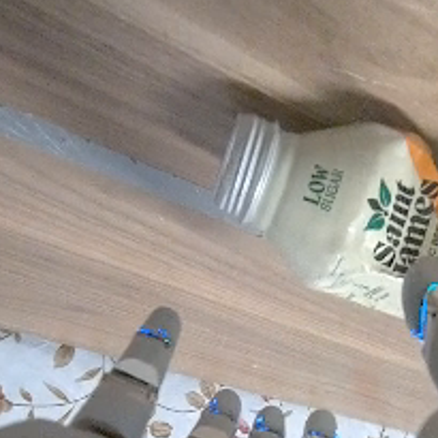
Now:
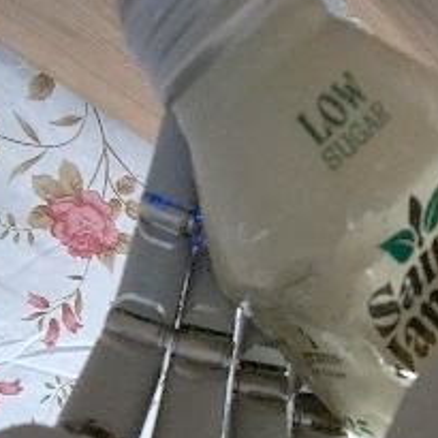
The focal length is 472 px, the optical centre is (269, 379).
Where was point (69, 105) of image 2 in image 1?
[89, 361]
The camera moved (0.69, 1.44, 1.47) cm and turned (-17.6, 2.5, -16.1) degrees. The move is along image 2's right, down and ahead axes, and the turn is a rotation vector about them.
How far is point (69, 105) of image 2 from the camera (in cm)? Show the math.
In image 1: (89, 361)
Lens distortion: small, but non-square pixels can throw off triangulation
Estimated depth ≈ 40.3 cm
